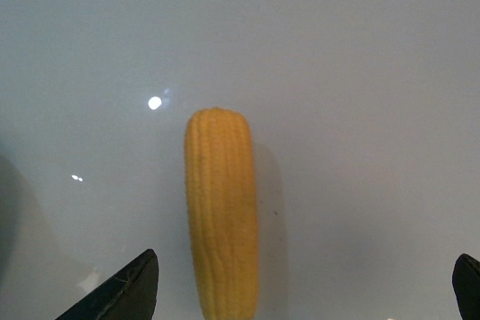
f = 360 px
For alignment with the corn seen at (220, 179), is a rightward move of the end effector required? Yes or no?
No.
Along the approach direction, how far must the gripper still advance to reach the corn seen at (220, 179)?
0.109 meters.
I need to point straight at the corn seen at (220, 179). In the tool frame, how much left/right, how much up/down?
Left by 0.041 meters; down by 0.034 meters.
